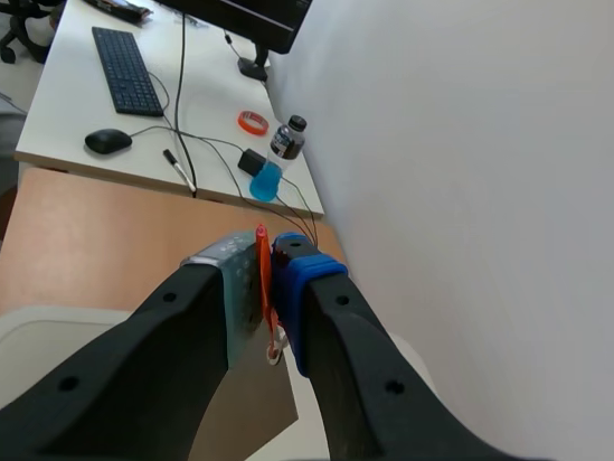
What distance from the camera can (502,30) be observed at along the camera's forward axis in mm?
758

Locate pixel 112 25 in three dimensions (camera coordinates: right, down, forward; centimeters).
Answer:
(-58.8, -62.1, 132.9)

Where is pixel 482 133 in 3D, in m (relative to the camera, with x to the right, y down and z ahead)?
(0.309, -0.170, 0.766)

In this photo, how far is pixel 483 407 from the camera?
684 mm

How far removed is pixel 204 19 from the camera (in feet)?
4.102

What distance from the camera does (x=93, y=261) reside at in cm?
75.1

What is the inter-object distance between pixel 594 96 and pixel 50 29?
2482 millimetres

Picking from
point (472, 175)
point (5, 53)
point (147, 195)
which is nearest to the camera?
point (472, 175)

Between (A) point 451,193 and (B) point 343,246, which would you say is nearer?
(A) point 451,193

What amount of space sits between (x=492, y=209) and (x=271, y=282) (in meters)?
0.685

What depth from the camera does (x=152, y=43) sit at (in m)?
1.357

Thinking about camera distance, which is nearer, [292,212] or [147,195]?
[147,195]

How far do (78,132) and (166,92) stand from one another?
324mm

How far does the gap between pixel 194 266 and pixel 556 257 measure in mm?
644

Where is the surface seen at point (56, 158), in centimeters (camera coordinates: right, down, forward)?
(-49.1, -14.1, 86.0)

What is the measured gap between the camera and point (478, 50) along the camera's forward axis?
31.48 inches

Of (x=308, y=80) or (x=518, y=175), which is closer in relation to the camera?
(x=518, y=175)

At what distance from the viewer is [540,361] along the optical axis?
61.5 centimetres

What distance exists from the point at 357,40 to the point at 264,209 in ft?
1.707

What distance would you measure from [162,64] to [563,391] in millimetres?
1270

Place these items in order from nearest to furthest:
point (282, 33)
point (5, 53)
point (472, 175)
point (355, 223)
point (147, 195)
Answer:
point (472, 175), point (147, 195), point (355, 223), point (282, 33), point (5, 53)

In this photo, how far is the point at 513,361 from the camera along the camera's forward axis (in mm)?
652

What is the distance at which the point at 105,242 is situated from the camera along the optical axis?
0.787m
